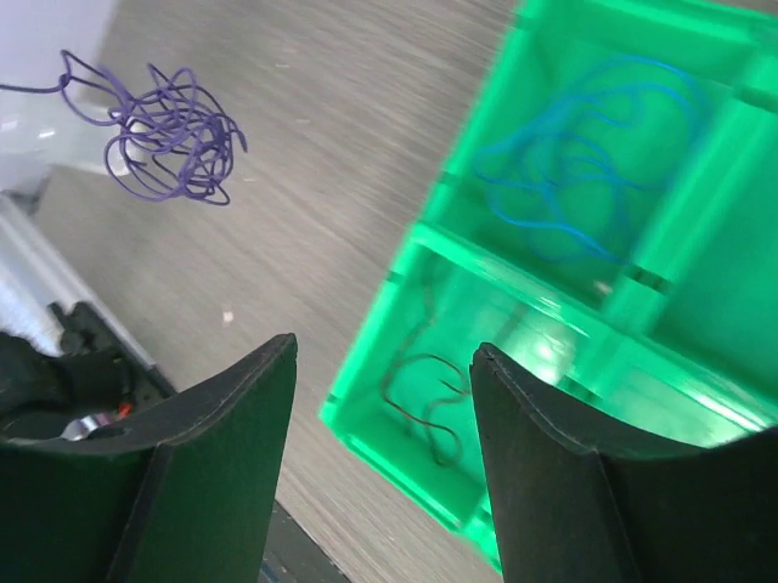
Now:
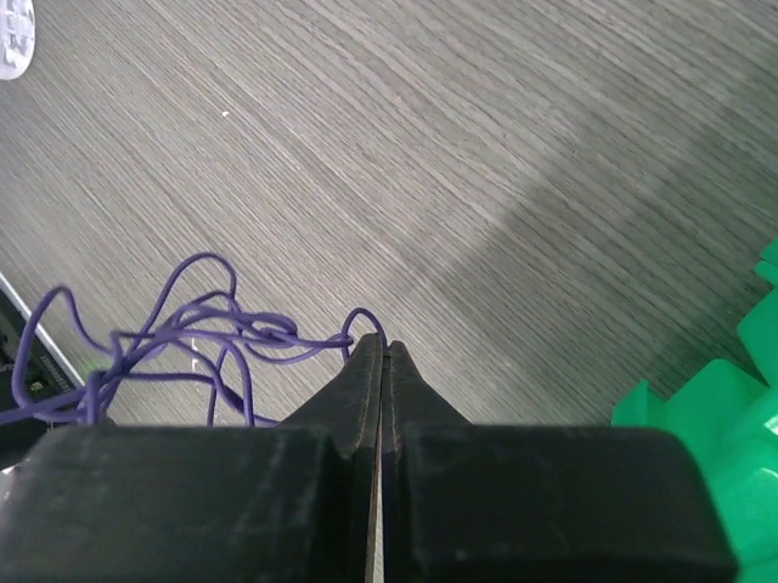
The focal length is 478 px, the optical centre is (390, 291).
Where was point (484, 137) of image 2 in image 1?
[370, 176]
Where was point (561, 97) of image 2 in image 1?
[398, 157]
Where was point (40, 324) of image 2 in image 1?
[119, 325]
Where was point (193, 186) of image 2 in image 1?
[231, 219]
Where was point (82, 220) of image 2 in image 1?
[158, 250]
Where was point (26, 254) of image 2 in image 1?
[115, 279]
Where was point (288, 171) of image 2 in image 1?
[282, 204]
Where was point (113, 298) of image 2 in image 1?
[175, 294]
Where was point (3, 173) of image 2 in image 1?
[105, 231]
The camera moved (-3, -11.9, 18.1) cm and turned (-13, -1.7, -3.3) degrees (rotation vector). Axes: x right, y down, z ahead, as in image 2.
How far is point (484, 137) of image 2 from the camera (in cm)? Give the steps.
In image 1: (370, 176)
Lens distortion: small
Corrected for the turn = (370, 176) rotated by (13, 1.7, 3.3) degrees = (394, 52)
Shift in x = 394 - 484 = -90 px
Pixels from centre = 394 - 390 = 4 px
Depth = (focal length × move right - pixels from centre × move ahead) / shift = (478 × (-3) - 4 × 18.1) / (-90) = (-1434 - 72.4) / (-90) = -1506.4 / (-90) = 16.7 cm
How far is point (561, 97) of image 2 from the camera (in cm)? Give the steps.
In image 1: (398, 157)
Lens distortion: small
Corrected for the turn = (398, 157) rotated by (13, 1.7, 3.3) degrees = (426, 31)
Shift in x = 426 - 561 = -135 px
Pixels from centre = 426 - 390 = 36 px
Depth = (focal length × move right - pixels from centre × move ahead) / shift = (478 × (-3) - 36 × 18.1) / (-135) = (-1434 - 651.6) / (-135) = -2085.6 / (-135) = 15.4 cm
